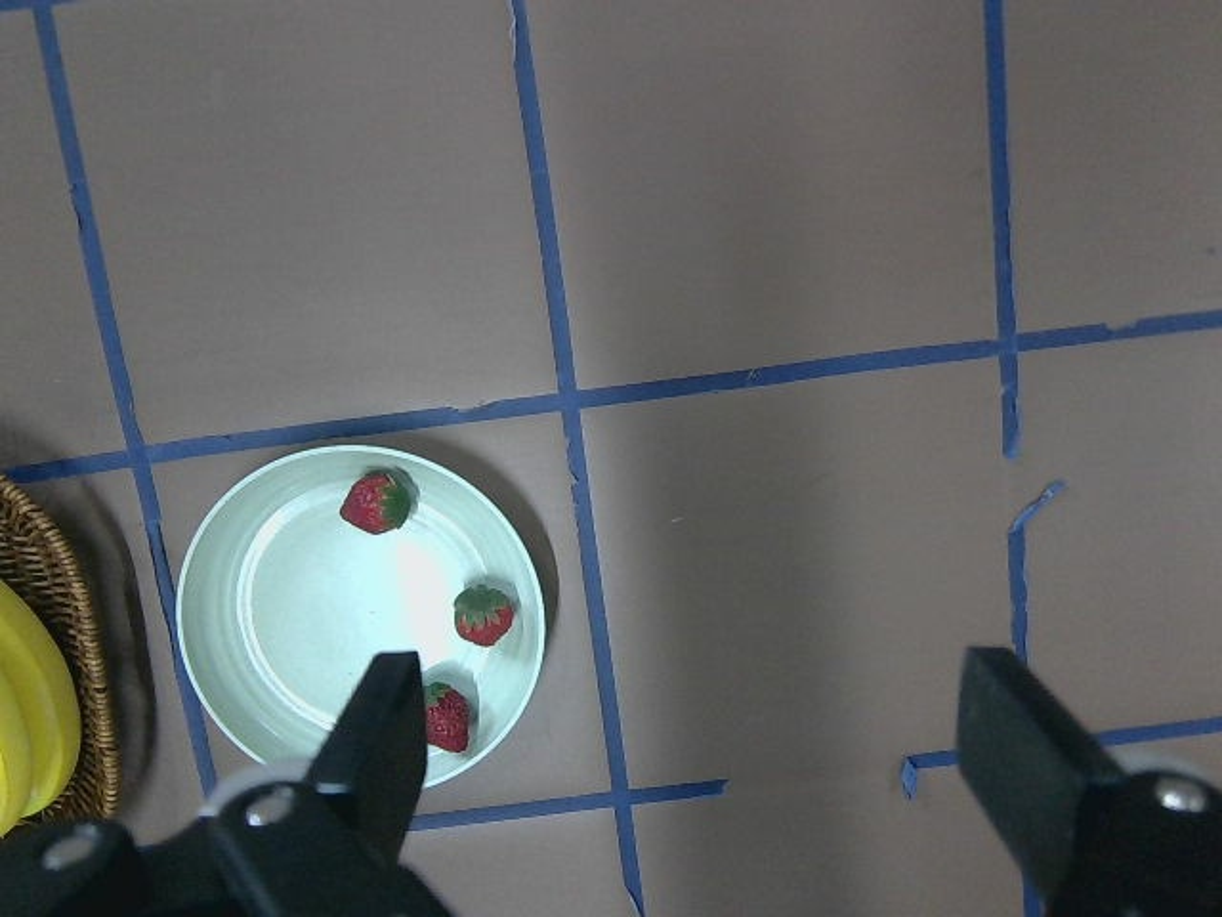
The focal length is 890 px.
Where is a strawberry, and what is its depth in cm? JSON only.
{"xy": [482, 606], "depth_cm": 46.8}
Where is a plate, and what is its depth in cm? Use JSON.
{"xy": [291, 593], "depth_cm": 49.3}
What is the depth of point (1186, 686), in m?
0.516
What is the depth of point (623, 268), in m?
0.472
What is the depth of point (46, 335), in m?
0.475
